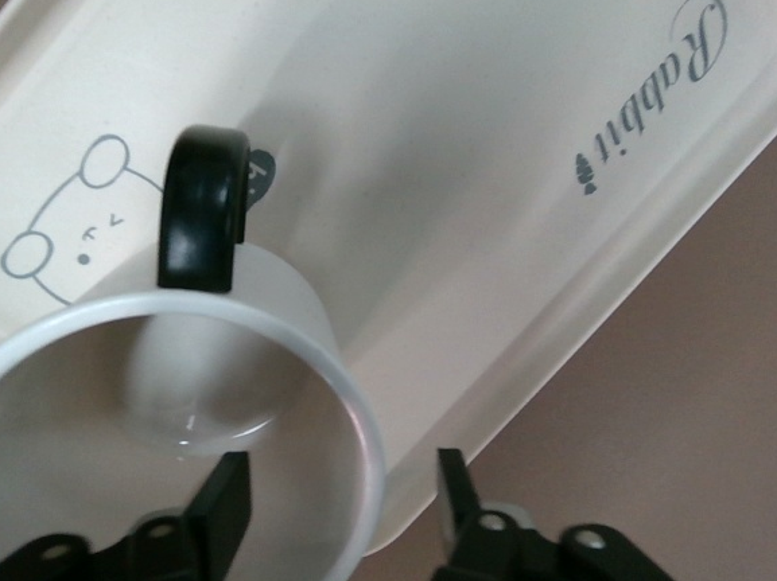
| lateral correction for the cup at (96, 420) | Left |
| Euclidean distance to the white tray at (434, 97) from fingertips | 13.3 cm |
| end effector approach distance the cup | 0.9 cm |
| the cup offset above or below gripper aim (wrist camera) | Up by 1.4 cm |
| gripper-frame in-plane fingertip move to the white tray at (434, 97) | Right by 3.1 cm, up by 12.5 cm |
